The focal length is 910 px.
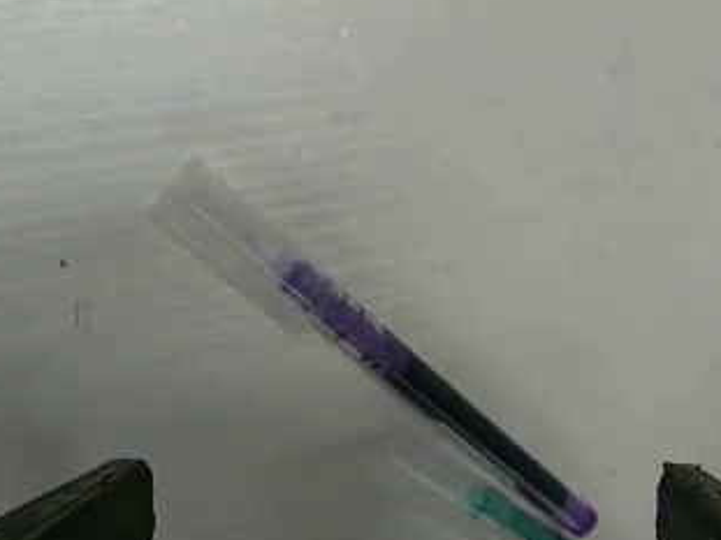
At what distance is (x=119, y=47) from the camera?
0.19 meters

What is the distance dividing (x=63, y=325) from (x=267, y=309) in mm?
44

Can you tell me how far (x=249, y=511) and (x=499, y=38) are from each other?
0.12 meters

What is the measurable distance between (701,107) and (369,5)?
0.291ft

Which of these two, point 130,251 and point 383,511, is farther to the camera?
point 383,511

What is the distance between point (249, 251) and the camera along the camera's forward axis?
0.21m

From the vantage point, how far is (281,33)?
0.20 meters

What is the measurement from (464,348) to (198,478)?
2.81 inches

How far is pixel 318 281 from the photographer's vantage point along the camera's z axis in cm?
21.1

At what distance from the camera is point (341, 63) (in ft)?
0.67

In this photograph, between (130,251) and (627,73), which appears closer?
(130,251)

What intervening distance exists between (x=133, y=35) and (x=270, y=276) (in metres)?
0.06

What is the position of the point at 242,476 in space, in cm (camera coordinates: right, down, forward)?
(-2.8, 4.9, 21.6)

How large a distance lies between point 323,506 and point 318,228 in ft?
0.23

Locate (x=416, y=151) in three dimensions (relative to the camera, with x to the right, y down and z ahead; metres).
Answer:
(0.013, -0.026, 0.212)

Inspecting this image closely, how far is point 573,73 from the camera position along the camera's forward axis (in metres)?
0.22

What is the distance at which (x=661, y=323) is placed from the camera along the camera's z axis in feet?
0.78

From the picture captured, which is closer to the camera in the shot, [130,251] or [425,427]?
[130,251]

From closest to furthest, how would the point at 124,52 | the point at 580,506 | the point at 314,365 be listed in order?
the point at 124,52
the point at 314,365
the point at 580,506

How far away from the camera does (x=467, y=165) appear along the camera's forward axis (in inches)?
8.48

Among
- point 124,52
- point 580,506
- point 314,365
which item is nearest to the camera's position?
point 124,52

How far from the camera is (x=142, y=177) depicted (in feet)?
0.65

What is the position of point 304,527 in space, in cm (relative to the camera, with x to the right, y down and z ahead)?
(-1.4, 6.4, 22.3)
